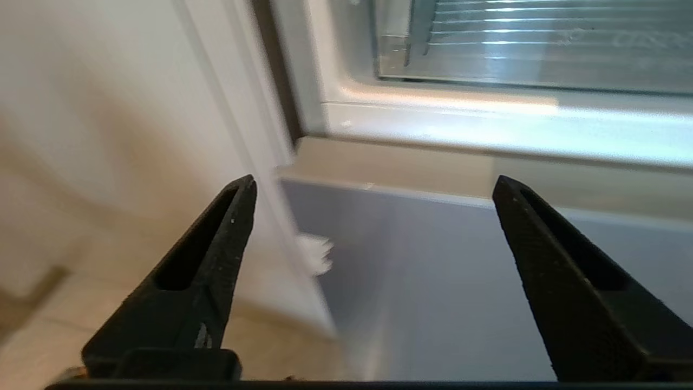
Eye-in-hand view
If you measured from the camera, how much farther would the spot at pixel (45, 216) be than the spot at pixel (416, 302)? (in inches) Just the number.

13.5

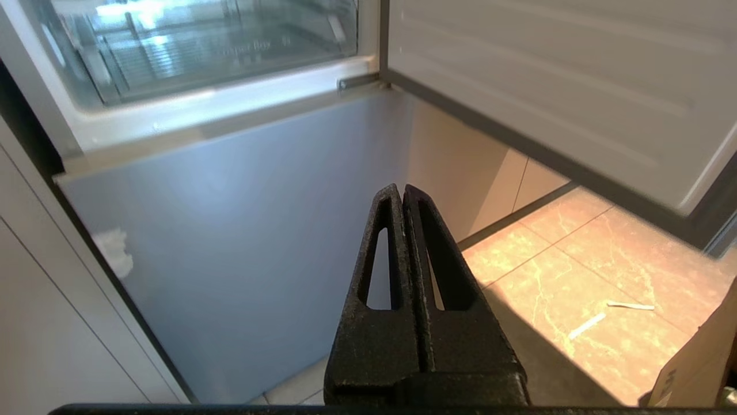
If you measured from the camera, how much farther would the spot at pixel (513, 331) be than the spot at pixel (44, 69)? (in inches) Just the number.

28.7

